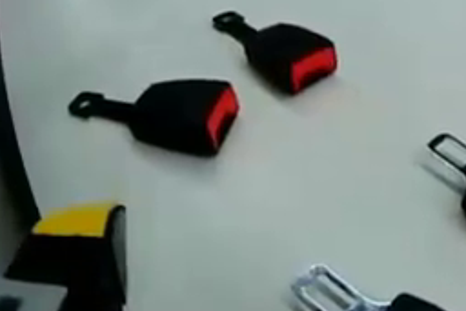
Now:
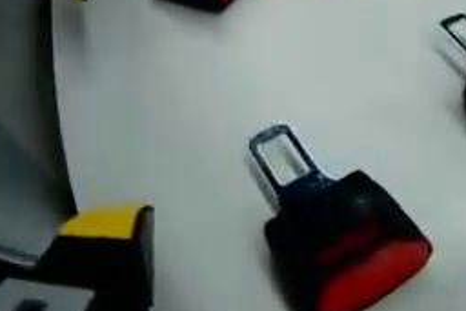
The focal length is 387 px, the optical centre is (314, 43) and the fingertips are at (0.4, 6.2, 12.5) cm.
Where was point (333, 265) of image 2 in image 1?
out of view
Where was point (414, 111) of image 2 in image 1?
[420, 227]
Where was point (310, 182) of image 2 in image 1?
out of view
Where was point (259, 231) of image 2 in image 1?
out of view
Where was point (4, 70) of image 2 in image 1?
out of view
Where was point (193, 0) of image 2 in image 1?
[181, 146]
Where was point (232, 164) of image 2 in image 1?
[273, 308]
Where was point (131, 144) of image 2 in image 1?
[161, 301]
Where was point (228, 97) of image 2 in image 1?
[244, 243]
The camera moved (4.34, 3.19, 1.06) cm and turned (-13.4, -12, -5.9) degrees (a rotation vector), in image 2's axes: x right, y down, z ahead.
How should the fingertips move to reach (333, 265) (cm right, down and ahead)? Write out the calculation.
In image 1: out of view, so can't triangulate
Depth by eye: about 11.0 cm
Right of the camera: about 0.6 cm
Down from the camera: about 7.2 cm
From the fingertips = (right, down, depth) - fingertips = (0.6, 7.2, 11.0) - (0.4, 6.2, 12.5) = (0.2, 1.0, -1.5) cm
Would closing now pinch that exact spot? yes
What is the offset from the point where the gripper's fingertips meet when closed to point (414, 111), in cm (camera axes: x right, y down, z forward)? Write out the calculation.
In image 1: (420, 227)
Lens distortion: too large to triangulate
Depth by eye: about 18.8 cm
Right of the camera: about 5.0 cm
Down from the camera: about 3.4 cm
From the fingertips = (right, down, depth) - fingertips = (5.0, 3.4, 18.8) - (0.4, 6.2, 12.5) = (4.6, -2.8, 6.3) cm
Would closing now pinch that exact spot? no
